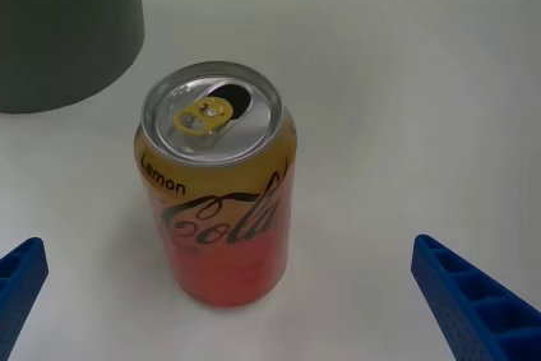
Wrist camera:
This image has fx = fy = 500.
The camera sees the can at x=218, y=202 at a depth of 18 cm.
The physical width of the can at x=218, y=202 comes out to 6 cm.
